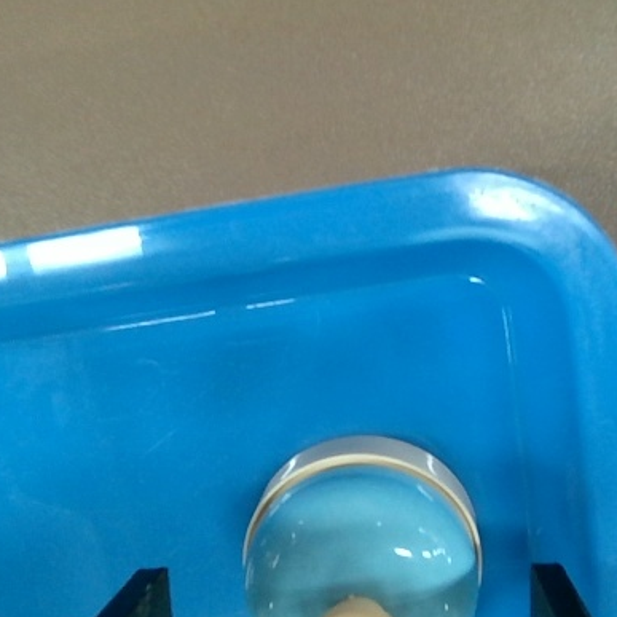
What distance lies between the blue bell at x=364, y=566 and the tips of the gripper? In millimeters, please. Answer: 28 millimeters
